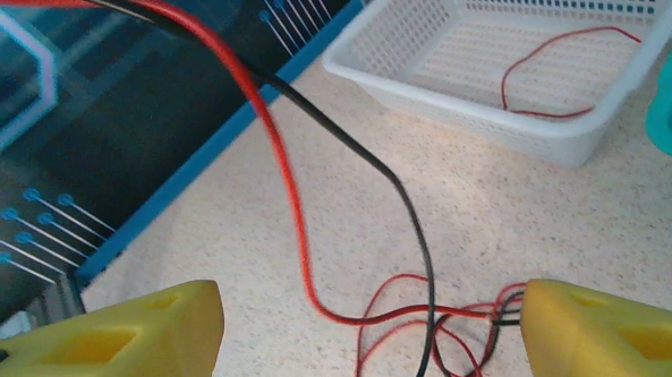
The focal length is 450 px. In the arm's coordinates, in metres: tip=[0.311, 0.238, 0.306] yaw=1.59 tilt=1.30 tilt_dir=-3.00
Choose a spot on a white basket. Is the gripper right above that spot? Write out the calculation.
White basket: at (453, 105)
Spot straight below the gripper: below the image
Error right in the image ≈ 0.004 m
Error up in the image ≈ 0.267 m
Image right, in the arm's axes = (cos(yaw), sin(yaw)) = (cos(1.59), sin(1.59)) = (-0.019, 1.000)
Image up, in the arm's axes = (-sin(yaw), cos(yaw)) = (-1.000, -0.019)
Move = error right × image right + error up × image up = 0.004 × (-0.019, 1.000) + 0.267 × (-1.000, -0.019) = (-0.267, -0.001) m
New position = tip + move = (0.311, 0.238) + (-0.267, -0.001) = (0.044, 0.237) m
Length of the move = √((-0.267)² + (-0.001)²) = 0.267 m
Lined up (within 0.02 m)? 0.267 ≥ 0.02, so no
